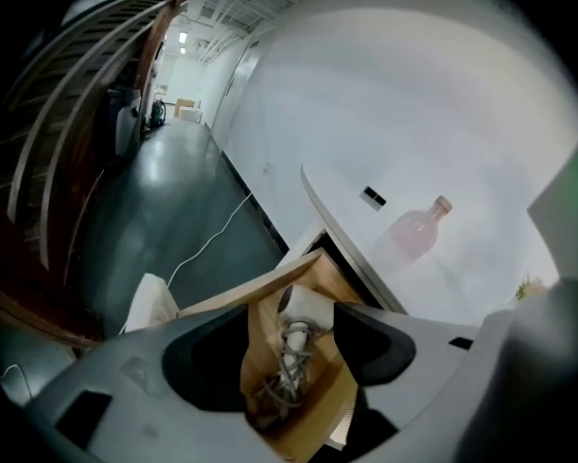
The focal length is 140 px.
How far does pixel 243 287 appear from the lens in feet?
0.557

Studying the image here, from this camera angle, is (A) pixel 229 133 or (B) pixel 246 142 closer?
(B) pixel 246 142

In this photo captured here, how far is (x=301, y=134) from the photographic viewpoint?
0.880m

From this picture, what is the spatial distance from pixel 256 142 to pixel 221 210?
2.425ft

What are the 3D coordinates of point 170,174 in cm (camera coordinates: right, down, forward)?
(-122.2, -59.4, 118.5)

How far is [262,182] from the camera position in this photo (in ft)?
4.091

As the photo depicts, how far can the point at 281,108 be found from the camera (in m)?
0.979

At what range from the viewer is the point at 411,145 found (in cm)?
45.5

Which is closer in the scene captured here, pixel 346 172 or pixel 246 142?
pixel 346 172

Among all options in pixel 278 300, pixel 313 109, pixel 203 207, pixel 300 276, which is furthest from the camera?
pixel 203 207

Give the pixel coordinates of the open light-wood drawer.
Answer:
(329,410)

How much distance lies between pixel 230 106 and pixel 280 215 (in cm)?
203.0

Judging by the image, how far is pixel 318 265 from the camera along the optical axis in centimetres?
31.1

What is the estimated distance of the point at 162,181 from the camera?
1071mm

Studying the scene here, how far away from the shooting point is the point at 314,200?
5.62 inches

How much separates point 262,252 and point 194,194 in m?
0.837

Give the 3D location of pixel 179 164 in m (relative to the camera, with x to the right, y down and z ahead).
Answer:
(-1.285, -0.794, 1.357)

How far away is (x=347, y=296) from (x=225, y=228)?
103.4 centimetres
